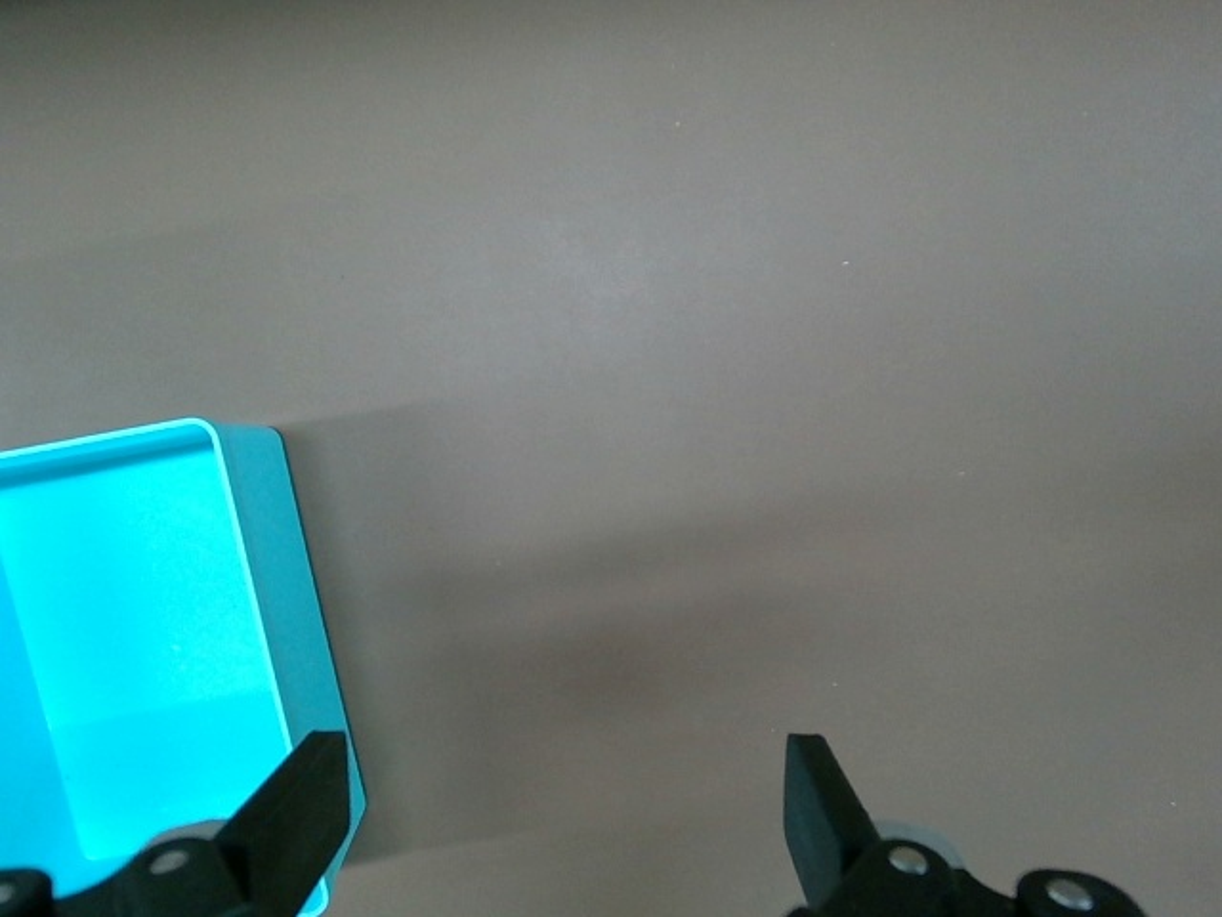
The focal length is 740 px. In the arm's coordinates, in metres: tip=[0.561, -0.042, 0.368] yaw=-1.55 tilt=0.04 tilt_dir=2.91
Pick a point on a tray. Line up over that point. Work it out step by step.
Tray: at (266, 514)
Going straight down, the gripper lands at: (608, 487)
Gap right in the image ~ -0.218 m
Gap up in the image ~ -0.003 m
Image right, in the arm's axes = (cos(yaw), sin(yaw)) = (cos(-1.55), sin(-1.55)) = (0.021, -1.000)
Image up, in the arm's axes = (-sin(yaw), cos(yaw)) = (1.000, 0.021)
Move = gap right * image right + gap up * image up = -0.218 * (0.021, -1.000) + (-0.003) * (1.000, 0.021) = (-0.008, 0.218) m
New position = tip + move = (0.561, -0.042) + (-0.008, 0.218) = (0.553, 0.176) m
Distance to move = sqrt((-0.008)**2 + 0.218**2) = 0.218 m
Lined up before moving (within 0.02 m)? 0.218 >= 0.02, so no
